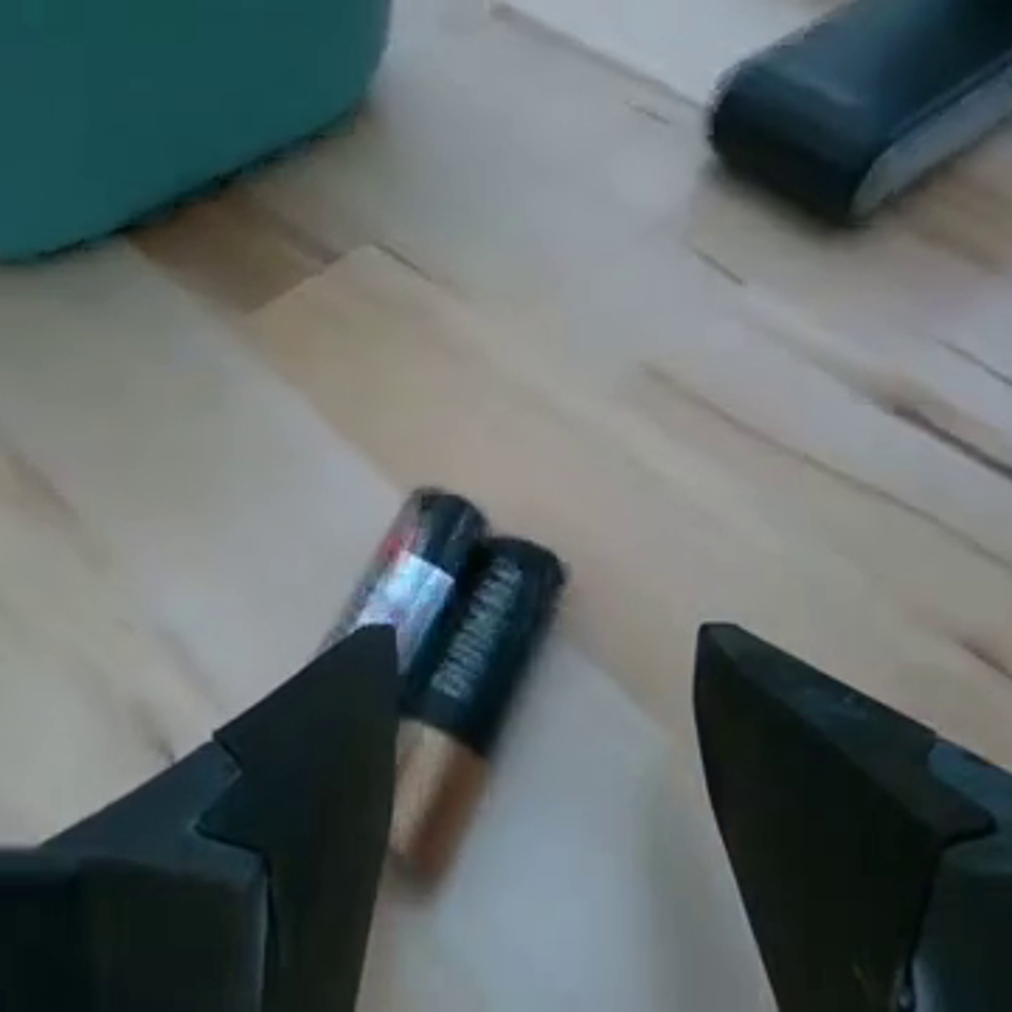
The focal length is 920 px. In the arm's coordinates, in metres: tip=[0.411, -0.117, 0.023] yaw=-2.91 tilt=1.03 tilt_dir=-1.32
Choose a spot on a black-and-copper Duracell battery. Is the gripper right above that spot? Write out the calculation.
Black-and-copper Duracell battery: pixel (496, 622)
Where the gripper would land: (537, 760)
Gap right in the picture ≈ -0.005 m
Gap up in the picture ≈ 0.015 m
Picture right, in the arm's axes = (cos(yaw), sin(yaw)) = (cos(-2.91), sin(-2.91)) = (-0.973, -0.230)
Picture up, in the arm's axes = (-sin(yaw), cos(yaw)) = (0.230, -0.973)
Move = gap right × picture right + gap up × picture up = -0.005 × (-0.973, -0.230) + 0.015 × (0.230, -0.973) = (0.008, -0.013) m
Target = tip + move = (0.411, -0.117) + (0.008, -0.013) = (0.419, -0.130) m
Distance to move = √(0.008² + (-0.013)²) = 0.015 m
Lined up (within 0.02 m)? 0.015 < 0.02, so yes
